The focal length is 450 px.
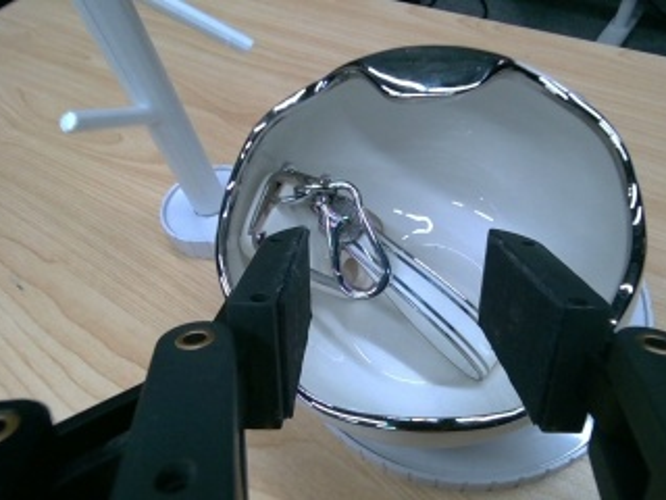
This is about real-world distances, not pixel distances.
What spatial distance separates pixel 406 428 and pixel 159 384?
7.9cm

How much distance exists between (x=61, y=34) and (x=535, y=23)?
1.409m

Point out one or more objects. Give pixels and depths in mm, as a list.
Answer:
- silver strap (352, 244): 174 mm
- white peg stand (152, 103): 199 mm

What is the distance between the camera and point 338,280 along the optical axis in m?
0.177

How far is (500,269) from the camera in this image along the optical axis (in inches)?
3.66

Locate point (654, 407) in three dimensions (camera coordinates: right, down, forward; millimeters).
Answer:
(41, 20, 55)

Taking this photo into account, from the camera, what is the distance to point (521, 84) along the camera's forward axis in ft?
0.458

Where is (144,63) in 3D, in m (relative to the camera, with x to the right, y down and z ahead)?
(-0.077, -0.076, 0.188)

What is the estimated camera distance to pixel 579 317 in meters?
0.071

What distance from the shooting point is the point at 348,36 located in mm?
365

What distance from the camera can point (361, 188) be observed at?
0.630ft

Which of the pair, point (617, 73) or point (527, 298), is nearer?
point (527, 298)

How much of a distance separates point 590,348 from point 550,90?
3.79 inches

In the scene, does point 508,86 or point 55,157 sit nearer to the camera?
point 508,86

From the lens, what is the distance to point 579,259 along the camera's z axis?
0.487ft

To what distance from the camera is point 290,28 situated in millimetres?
387

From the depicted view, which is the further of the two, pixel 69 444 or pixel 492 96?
pixel 492 96

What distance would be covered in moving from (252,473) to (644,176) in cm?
25.2
